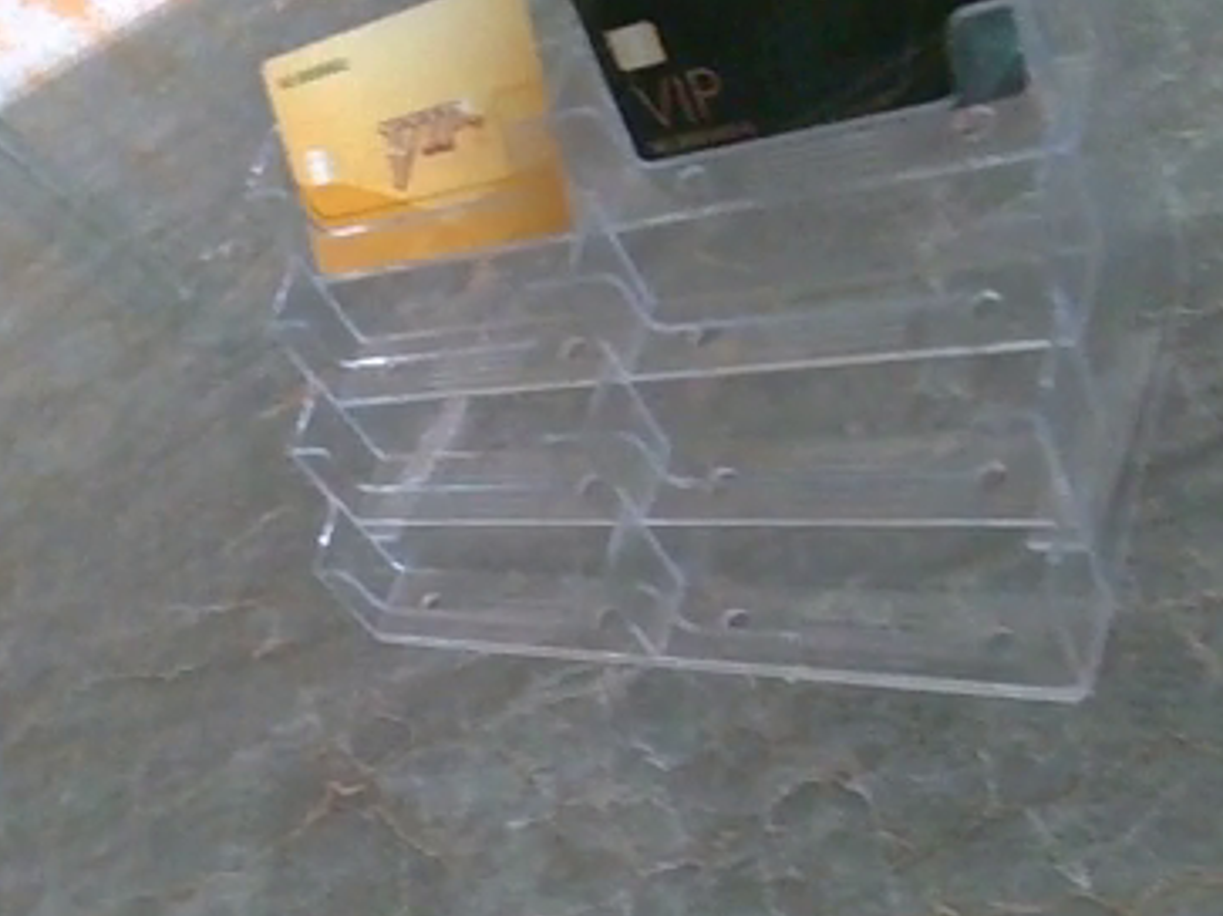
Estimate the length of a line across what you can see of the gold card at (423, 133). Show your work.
Actual size ≈ 4.3 cm
Opposite edges: (387, 19), (447, 205)
Size in pixels = sqrt((447 - 387)^2 + (205 - 19)^2) = 195 px
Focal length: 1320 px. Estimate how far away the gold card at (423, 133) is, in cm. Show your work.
Distance = focal length * actual size / size in pixels = 1320 * 4.3 / 195 = 29.1 cm
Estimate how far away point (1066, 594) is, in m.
0.263
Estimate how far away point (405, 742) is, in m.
0.356
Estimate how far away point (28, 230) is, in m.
0.691
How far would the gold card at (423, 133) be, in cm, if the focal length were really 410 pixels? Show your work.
Distance = focal length * actual size / size in pixels = 410 * 4.3 / 195 = 9.0 cm
